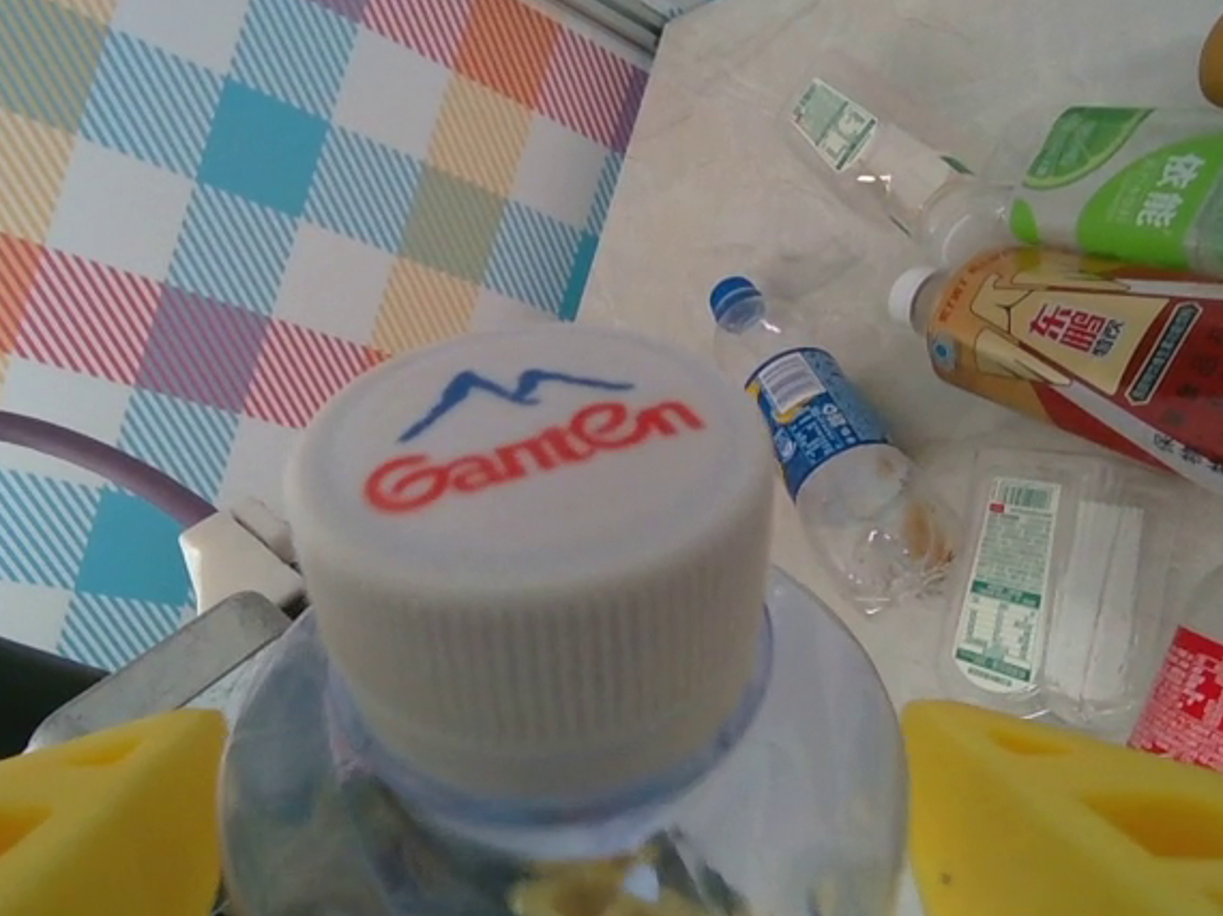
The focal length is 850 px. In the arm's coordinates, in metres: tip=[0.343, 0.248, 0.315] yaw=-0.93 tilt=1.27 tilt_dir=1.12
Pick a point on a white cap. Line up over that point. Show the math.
White cap: pixel (528, 533)
Where the gripper would land: right of the picture
Offset right in the picture ≈ 0.036 m (as if seen from straight overhead; perspective puts the point's pixel left of the landing spot)
Offset up in the picture ≈ 0.005 m
Picture right, in the arm's axes = (cos(yaw), sin(yaw)) = (cos(-0.93), sin(-0.93)) = (0.598, -0.802)
Picture up, in the arm's axes = (-sin(yaw), cos(yaw)) = (0.802, 0.598)
Move = offset right × picture right + offset up × picture up = 0.036 × (0.598, -0.802) + 0.005 × (0.802, 0.598) = (0.026, -0.026) m
Goal = tip + move = (0.343, 0.248) + (0.026, -0.026) = (0.369, 0.222) m
Length of the move = √(0.026² + (-0.026)²) = 0.037 m
Lined up before the move (within 0.02 m)? 0.037 ≥ 0.02, so no
